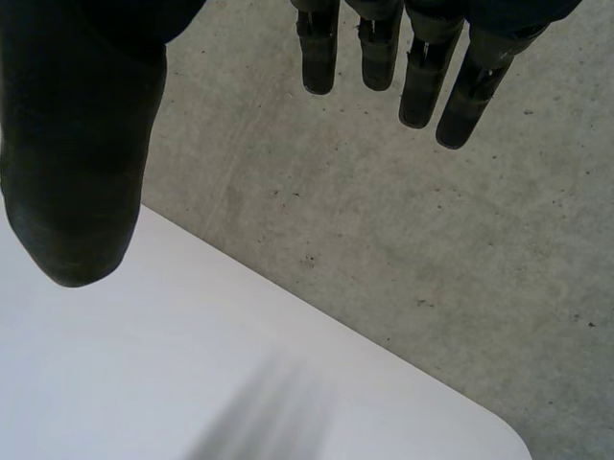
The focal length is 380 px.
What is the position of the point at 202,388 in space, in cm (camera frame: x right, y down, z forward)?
(-11.9, 19.2, 44.6)

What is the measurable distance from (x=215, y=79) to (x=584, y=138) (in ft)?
1.977

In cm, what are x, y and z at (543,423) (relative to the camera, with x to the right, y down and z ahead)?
(39.5, 32.3, 61.6)

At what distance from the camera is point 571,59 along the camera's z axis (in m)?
0.535

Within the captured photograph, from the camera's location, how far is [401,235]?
0.635 m

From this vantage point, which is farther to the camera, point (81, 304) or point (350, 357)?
point (350, 357)

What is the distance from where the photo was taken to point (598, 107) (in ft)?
1.751

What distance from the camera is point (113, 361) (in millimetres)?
424

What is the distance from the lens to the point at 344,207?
655 millimetres

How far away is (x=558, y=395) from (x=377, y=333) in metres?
0.300

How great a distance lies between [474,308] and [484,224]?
0.457 feet

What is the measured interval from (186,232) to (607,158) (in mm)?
702

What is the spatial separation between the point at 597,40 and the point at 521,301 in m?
0.392

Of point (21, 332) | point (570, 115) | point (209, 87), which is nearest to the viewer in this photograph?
point (21, 332)

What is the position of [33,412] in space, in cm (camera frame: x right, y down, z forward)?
(-25.2, 17.3, 34.8)

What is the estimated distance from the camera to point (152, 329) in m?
0.484

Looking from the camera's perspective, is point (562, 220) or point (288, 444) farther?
point (562, 220)

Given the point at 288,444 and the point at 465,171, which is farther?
the point at 465,171

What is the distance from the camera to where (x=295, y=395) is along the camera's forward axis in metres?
0.495

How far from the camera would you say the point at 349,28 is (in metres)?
0.611

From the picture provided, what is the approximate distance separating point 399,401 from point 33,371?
0.471 m

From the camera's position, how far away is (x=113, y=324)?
464 mm

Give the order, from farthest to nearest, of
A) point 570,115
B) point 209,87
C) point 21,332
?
point 209,87 > point 570,115 > point 21,332
